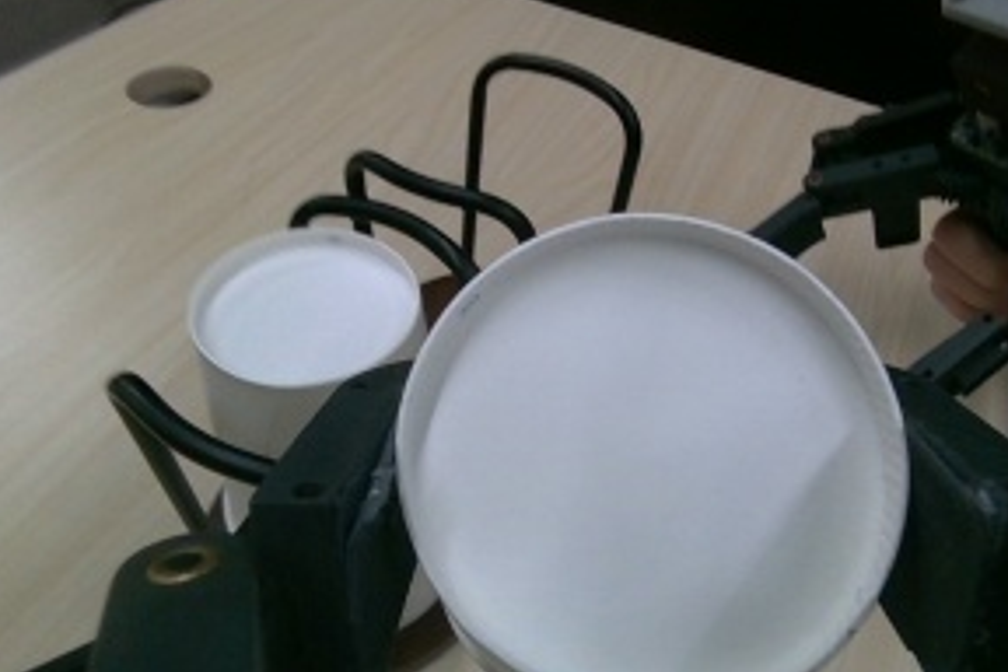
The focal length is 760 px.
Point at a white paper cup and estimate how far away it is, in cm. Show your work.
Pixel: (306, 302)
Opposite edges: (208, 388), (389, 251)
Size in the image = sqrt((389 - 208)^2 + (388 - 251)^2) = 227 px
Real size ≈ 5.5 cm
Depth = focal length * real size / size in the image = 760 * 5.5 / 227 = 18.4 cm
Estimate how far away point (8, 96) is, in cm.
44.1
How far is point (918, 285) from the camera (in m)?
0.417
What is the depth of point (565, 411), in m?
0.081
